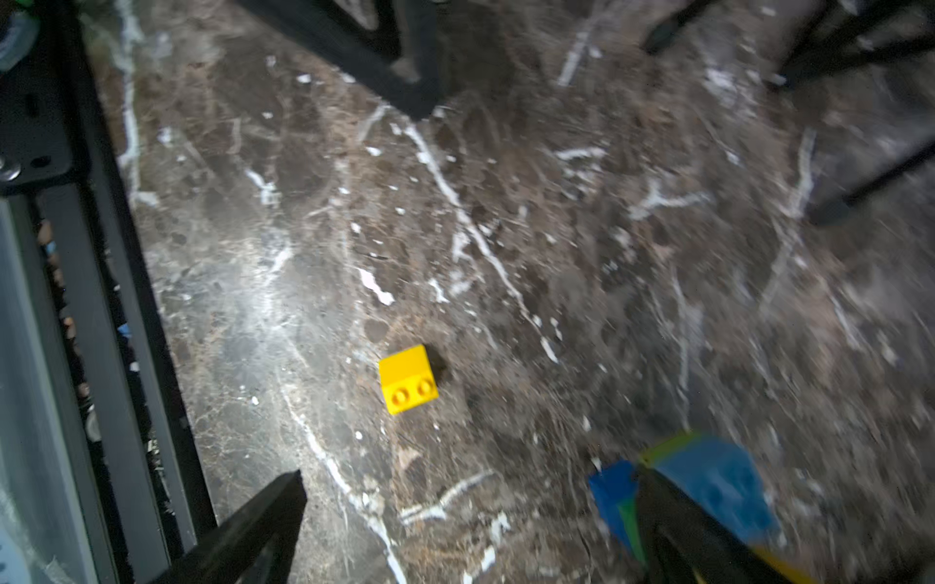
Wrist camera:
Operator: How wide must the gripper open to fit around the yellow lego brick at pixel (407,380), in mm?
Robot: 32mm
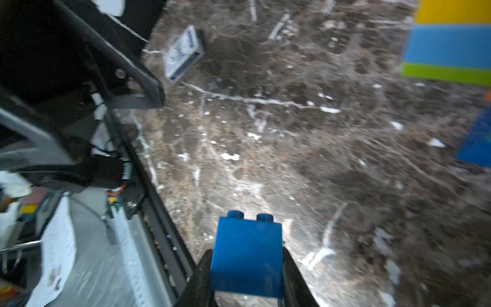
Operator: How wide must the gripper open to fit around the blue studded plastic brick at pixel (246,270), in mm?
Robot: 31mm
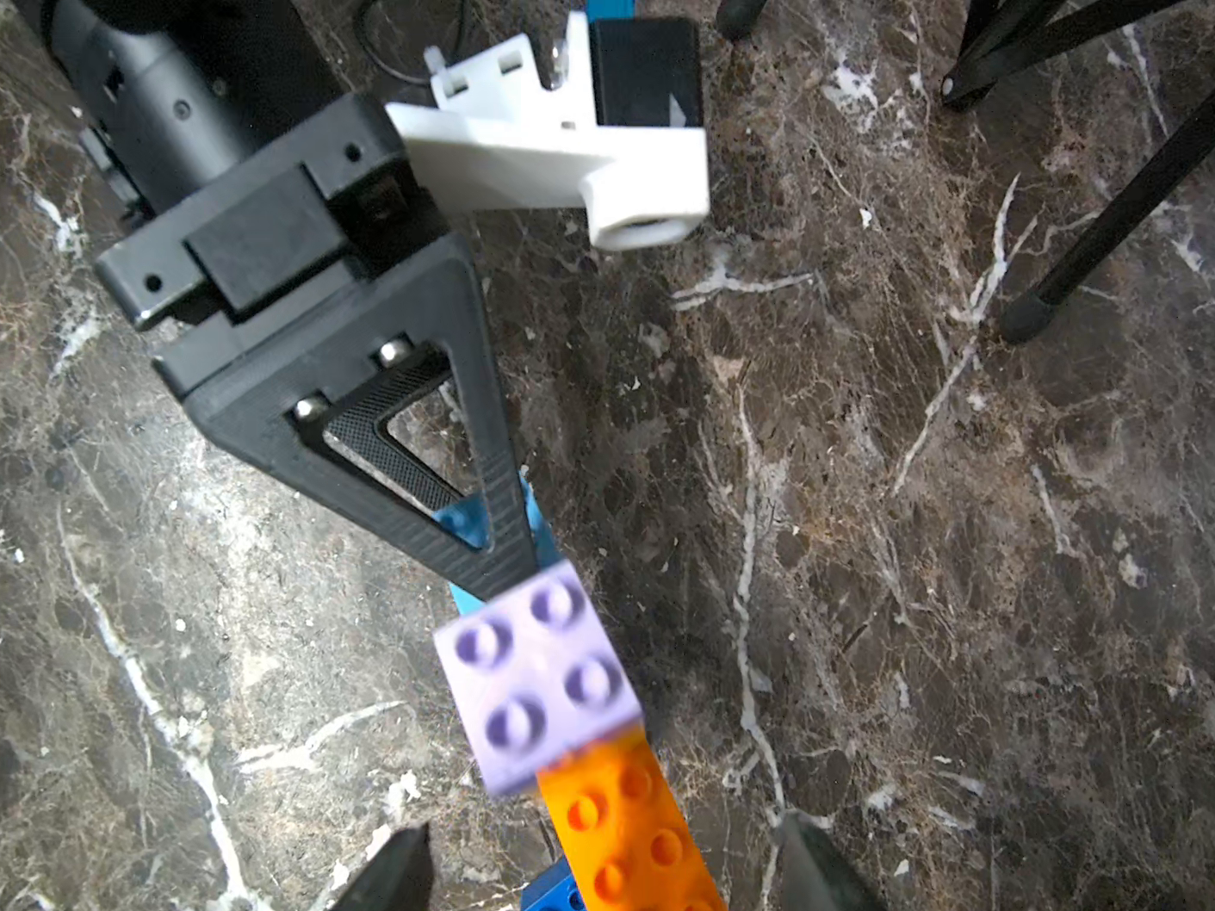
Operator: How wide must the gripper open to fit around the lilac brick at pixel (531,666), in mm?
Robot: 39mm
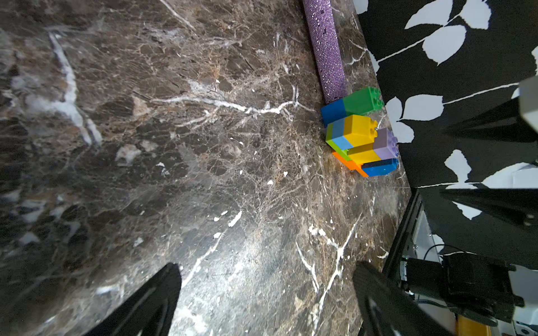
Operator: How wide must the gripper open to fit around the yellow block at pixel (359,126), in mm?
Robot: 45mm
